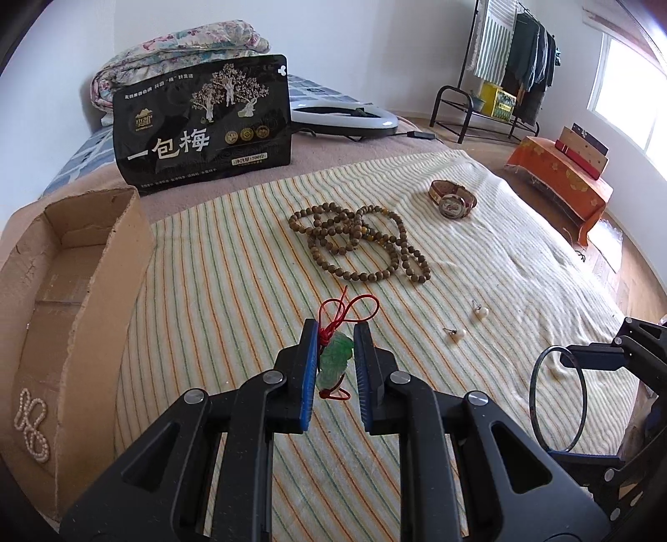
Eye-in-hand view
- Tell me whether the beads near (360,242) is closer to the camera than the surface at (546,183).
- yes
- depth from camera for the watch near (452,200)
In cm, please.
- It's about 27.2 cm away.
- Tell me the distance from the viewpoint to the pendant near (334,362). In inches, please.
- Looks like 4.5 in.
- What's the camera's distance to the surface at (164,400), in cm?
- Looks like 11.9 cm.
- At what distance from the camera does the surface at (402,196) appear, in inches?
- The camera is 11.3 in from the surface at (402,196).
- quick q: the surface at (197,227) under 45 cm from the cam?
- yes
